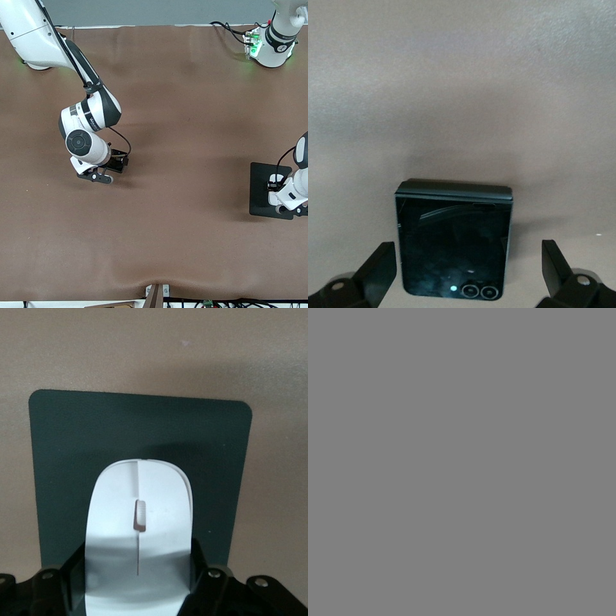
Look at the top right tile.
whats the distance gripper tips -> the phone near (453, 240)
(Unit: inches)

about 0.5 in

